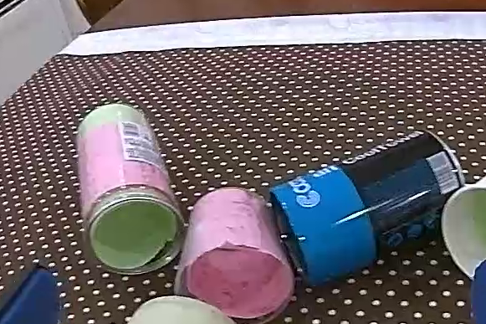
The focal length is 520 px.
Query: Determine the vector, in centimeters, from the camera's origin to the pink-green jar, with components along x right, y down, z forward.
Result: (-8.9, 4.5, 32.8)
